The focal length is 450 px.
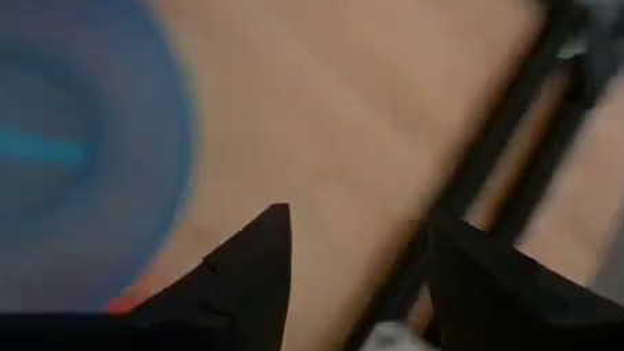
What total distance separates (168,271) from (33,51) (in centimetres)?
13.9

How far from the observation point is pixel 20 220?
0.764 feet

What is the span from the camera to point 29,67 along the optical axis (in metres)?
0.229

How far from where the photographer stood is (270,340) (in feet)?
0.270

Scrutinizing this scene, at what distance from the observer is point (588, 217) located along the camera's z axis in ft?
1.290

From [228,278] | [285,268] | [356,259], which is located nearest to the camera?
[228,278]

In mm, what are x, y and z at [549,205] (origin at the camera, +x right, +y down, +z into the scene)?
(195, 24, 369)

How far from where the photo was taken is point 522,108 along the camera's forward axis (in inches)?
13.51

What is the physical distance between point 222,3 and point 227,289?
0.234 m

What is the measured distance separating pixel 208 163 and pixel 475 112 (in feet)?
0.680

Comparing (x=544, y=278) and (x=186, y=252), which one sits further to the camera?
(x=186, y=252)

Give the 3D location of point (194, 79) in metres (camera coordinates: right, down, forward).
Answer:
(-0.069, -0.057, 0.261)

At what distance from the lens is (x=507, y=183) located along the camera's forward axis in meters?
0.350

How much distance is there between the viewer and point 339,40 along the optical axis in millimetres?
296

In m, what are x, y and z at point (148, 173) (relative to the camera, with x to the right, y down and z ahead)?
(-0.093, -0.001, 0.256)

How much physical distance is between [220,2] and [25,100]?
11.9 centimetres

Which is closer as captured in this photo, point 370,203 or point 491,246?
point 491,246

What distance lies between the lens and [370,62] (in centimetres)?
30.6

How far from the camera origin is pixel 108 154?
9.71 inches

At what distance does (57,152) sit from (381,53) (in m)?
0.210

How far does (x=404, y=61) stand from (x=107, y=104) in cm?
19.7

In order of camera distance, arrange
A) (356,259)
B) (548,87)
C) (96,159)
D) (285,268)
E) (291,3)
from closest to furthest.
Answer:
(285,268) < (96,159) < (291,3) < (356,259) < (548,87)
